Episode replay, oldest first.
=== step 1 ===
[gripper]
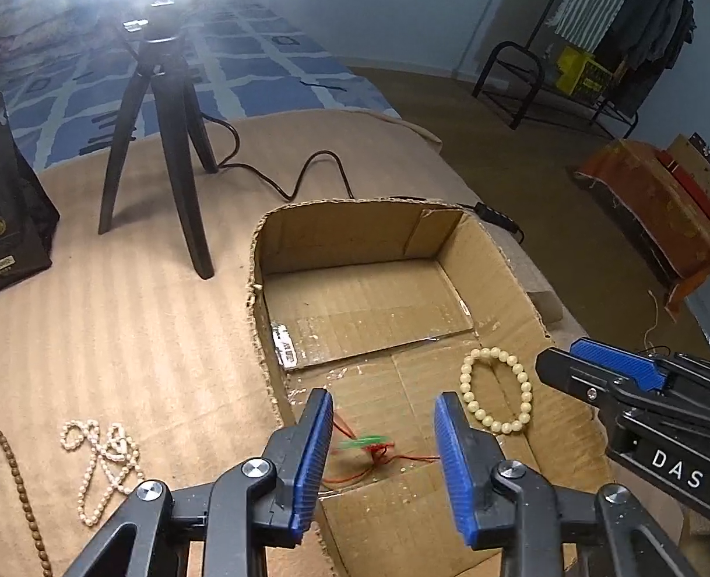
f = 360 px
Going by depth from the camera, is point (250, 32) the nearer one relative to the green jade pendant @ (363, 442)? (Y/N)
N
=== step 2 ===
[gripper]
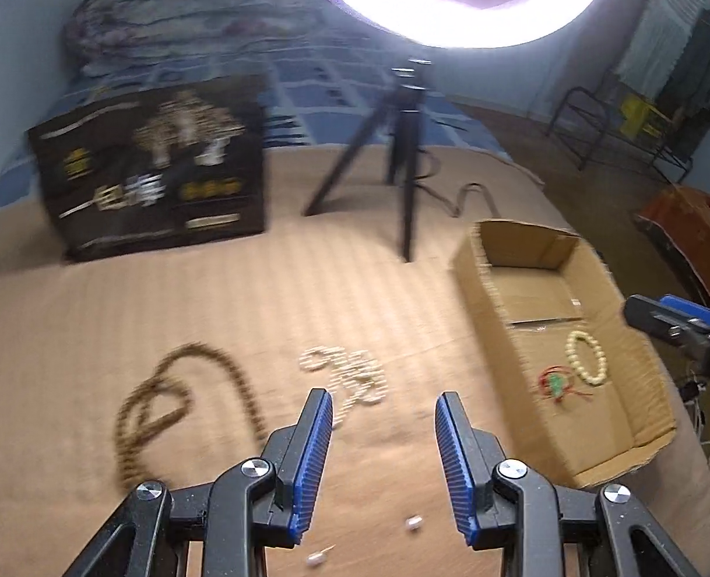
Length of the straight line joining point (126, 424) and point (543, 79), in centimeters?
231.3cm
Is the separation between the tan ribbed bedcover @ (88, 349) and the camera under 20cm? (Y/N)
N
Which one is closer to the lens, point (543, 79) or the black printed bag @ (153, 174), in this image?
the black printed bag @ (153, 174)
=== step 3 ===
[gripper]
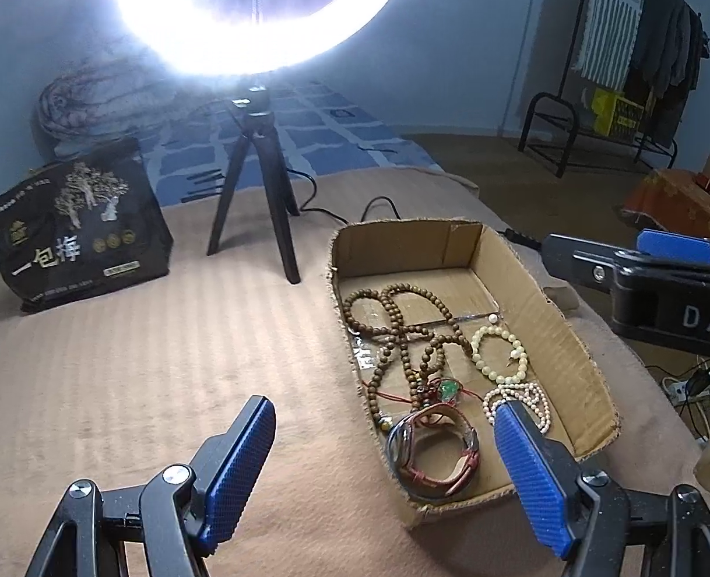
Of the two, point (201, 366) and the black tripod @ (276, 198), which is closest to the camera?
point (201, 366)
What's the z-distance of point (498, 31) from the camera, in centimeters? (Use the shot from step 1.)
154.2cm
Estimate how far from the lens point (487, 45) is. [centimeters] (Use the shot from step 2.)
24.6cm
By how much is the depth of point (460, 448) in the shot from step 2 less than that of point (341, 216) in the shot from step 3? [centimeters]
39.2cm
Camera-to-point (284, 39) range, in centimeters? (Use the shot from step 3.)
26.0cm
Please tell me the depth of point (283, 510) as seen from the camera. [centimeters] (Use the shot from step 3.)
20.7cm
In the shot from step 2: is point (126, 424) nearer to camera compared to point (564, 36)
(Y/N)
Y
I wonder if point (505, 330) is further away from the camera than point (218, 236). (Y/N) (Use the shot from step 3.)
N
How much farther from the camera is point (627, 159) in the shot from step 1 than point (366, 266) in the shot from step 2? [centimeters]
72.2cm
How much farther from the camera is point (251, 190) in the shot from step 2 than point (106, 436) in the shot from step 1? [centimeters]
15.5cm
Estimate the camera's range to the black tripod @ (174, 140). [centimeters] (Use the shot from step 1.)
20.6cm
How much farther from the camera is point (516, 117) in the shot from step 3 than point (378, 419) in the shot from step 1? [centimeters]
164.4cm
